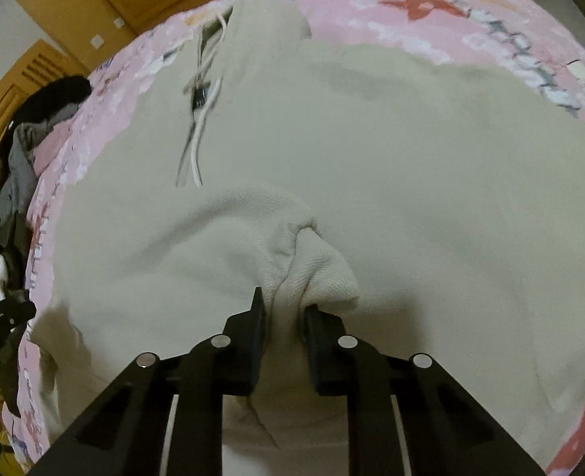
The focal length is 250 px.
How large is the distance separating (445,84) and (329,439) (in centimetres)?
30.6

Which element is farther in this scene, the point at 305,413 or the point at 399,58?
the point at 399,58

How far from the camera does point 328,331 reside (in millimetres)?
93

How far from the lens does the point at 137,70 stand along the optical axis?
46.8cm

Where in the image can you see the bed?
(483,38)

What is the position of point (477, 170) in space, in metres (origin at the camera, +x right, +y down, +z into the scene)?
(0.139, -0.050, 0.140)

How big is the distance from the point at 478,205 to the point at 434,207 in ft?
0.119

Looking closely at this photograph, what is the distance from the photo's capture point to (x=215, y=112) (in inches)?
9.73

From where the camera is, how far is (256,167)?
8.08 inches

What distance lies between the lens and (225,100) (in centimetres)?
24.9

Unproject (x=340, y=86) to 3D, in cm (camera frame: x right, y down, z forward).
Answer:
(4.8, -14.7, 20.4)

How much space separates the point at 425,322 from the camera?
12.6 centimetres

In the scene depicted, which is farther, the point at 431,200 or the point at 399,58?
the point at 399,58

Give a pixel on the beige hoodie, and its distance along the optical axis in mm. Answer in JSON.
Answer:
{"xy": [363, 146], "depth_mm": 177}

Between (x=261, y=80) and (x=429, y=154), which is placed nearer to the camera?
(x=429, y=154)

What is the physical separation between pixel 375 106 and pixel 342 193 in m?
0.091

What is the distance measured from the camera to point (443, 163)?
15.1 centimetres

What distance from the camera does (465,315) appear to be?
0.388 feet

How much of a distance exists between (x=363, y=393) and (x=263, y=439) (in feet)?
0.359
